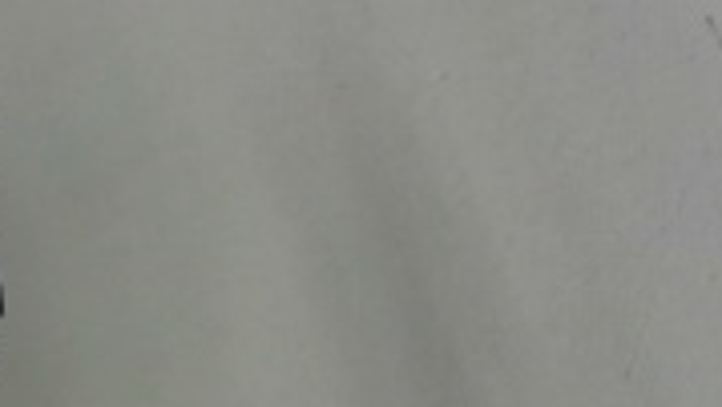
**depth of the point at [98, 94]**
~9.3 inches

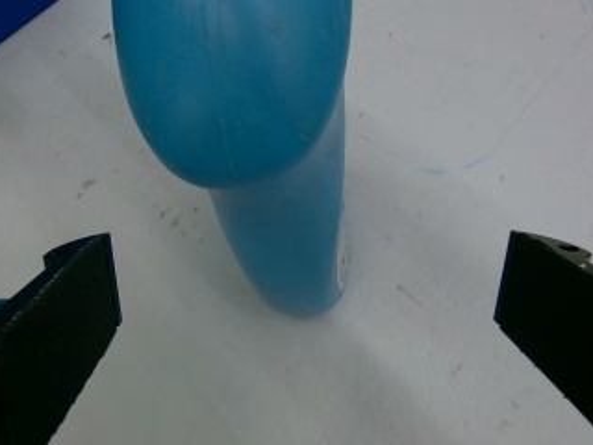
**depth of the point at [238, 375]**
~8.0 inches

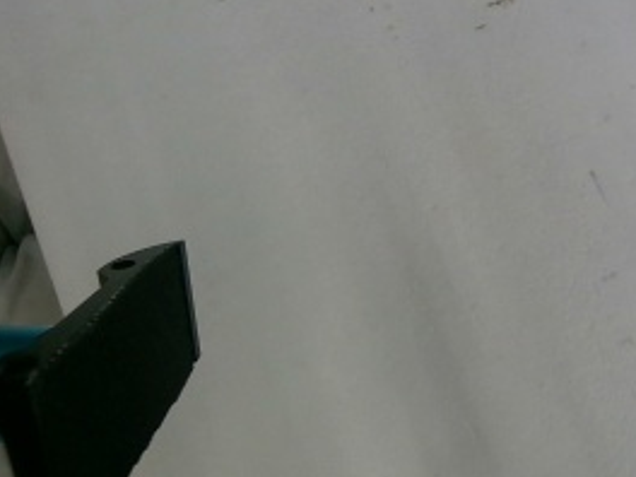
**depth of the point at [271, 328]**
~9.2 inches

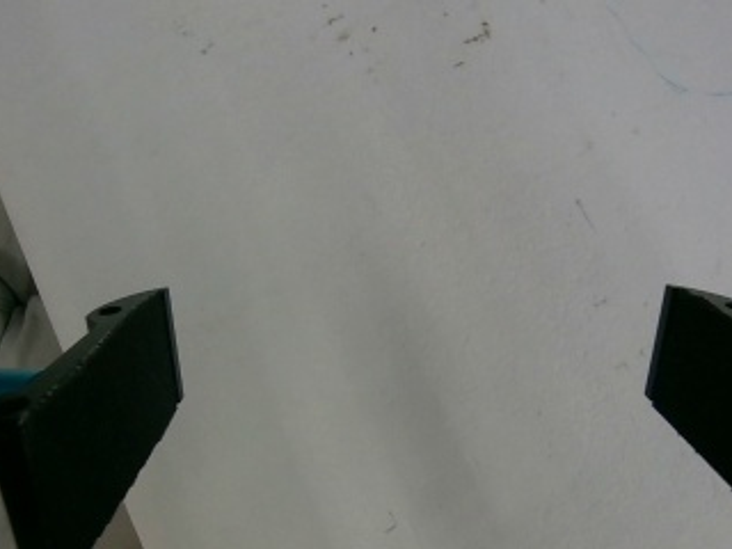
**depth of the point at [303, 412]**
~8.5 inches

